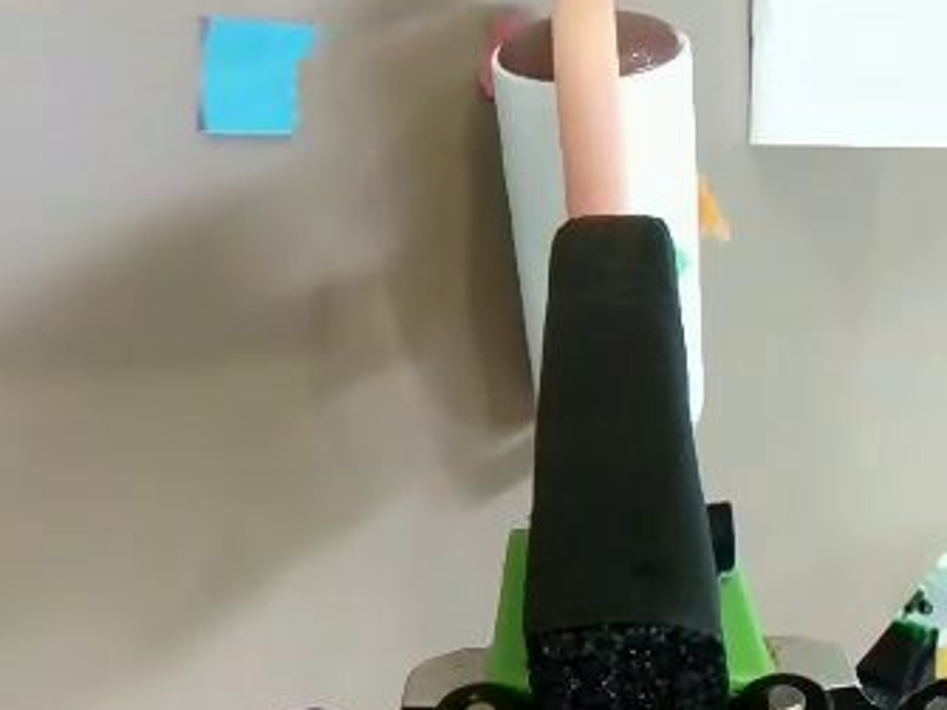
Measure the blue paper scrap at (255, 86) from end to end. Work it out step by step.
Actual size ≈ 2.3 cm
Edge pixels: (252, 136), (260, 18)
Apparent size = √((260 - 252)² + (136 - 18)²) = 118 px
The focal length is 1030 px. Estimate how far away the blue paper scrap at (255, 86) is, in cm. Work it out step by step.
Distance from the camera = focal length × actual size / apparent size = 1030 × 2.3 / 118 = 20.1 cm
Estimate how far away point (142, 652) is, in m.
0.19
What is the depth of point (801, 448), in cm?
42.8
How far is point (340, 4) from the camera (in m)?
0.21
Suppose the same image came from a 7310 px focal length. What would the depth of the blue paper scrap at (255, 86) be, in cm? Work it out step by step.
Distance from the camera = focal length × actual size / apparent size = 7310 × 2.3 / 118 = 142.5 cm
